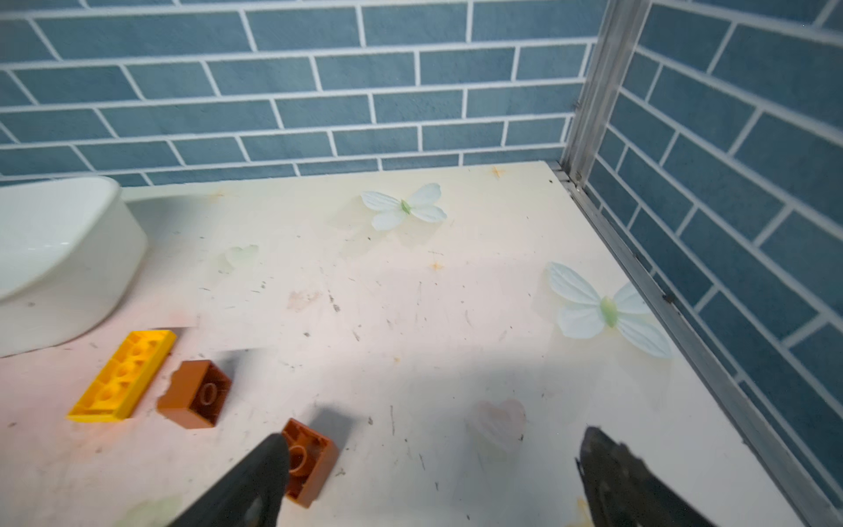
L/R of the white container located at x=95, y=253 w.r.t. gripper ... Left.
